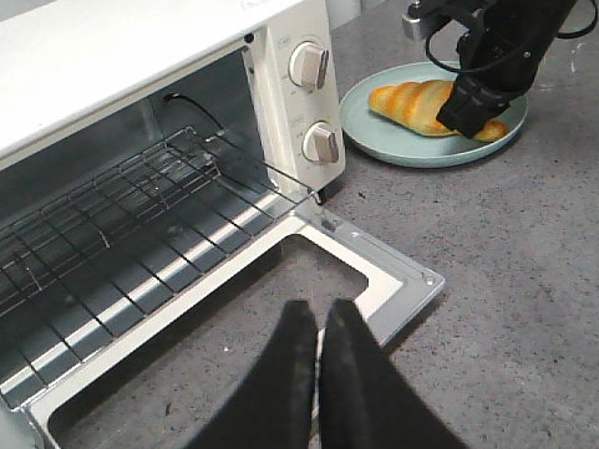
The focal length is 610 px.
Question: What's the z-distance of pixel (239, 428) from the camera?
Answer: About 7.4 cm.

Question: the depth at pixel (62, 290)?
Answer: About 49.4 cm.

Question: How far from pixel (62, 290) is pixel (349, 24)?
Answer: About 57.9 cm.

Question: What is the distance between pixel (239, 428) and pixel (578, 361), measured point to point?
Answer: About 40.0 cm.

